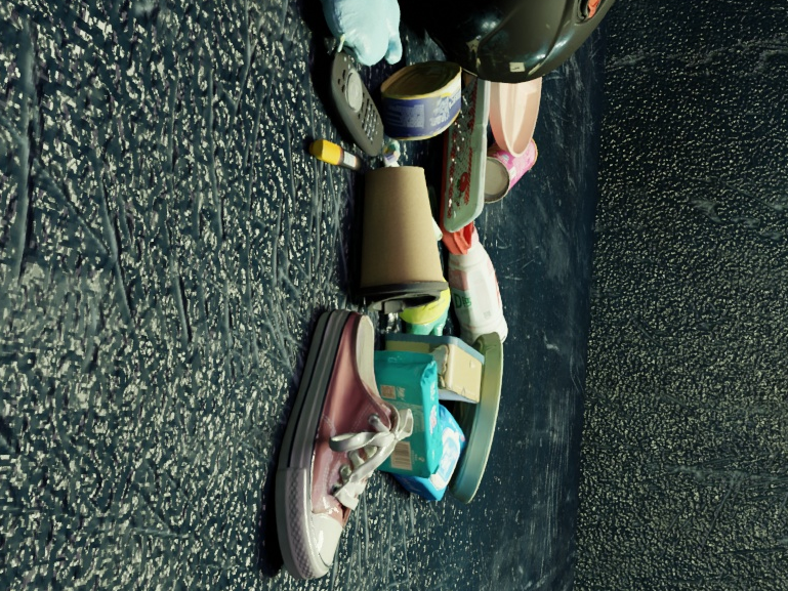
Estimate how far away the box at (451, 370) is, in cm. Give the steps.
Edge pixels: (386, 348), (484, 357)
True size parallel to the image plane: about 11.5 cm
Size in pixels = sqrt((484 - 386)^2 + (357 - 348)^2) = 98 px
Focal length: about 940 px
Depth = focal length * true size / size in pixels = 940 * 11.5 / 98 = 110.3 cm
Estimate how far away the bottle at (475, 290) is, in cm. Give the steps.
Edge pixels: (474, 223), (499, 338)
True size parallel to the image plane: about 16.4 cm
Size in pixels = sqrt((499 - 474)^2 + (338 - 223)^2) = 118 px
Depth = focal length * true size / size in pixels = 940 * 16.4 / 118 = 130.6 cm
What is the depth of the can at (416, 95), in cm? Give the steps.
Edge pixels: (380, 100), (461, 100)
True size parallel to the image plane: about 8.8 cm
Size in pixels = 461 - 380 = 81 px
Depth = focal length * true size / size in pixels = 940 * 8.8 / 81 = 102.1 cm
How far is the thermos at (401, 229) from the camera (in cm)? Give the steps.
Edge pixels: (397, 166), (397, 312)
True size parallel to the image plane: about 14.7 cm
Size in pixels = 312 - 166 = 146 px
Depth = focal length * true size / size in pixels = 940 * 14.7 / 146 = 94.6 cm
